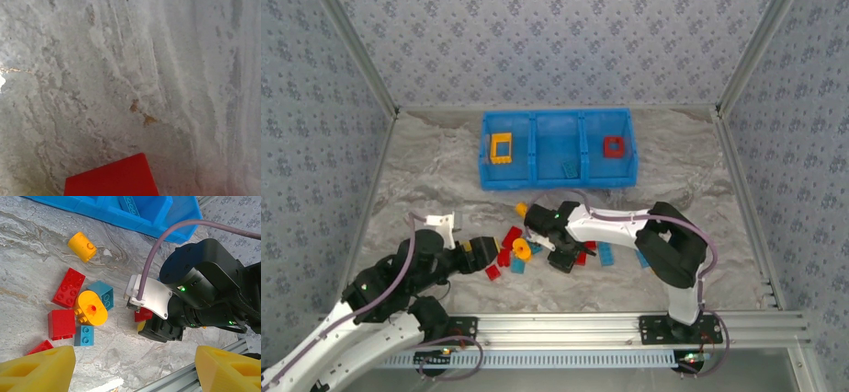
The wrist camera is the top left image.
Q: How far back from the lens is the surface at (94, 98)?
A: Approximately 7.9 cm
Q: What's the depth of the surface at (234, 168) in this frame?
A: Approximately 9.9 cm
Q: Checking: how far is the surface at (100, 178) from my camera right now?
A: Approximately 8.3 cm
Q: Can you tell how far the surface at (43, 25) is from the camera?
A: Approximately 6.8 cm
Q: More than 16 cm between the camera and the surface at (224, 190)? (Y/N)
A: N
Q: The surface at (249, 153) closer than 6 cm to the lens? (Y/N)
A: N
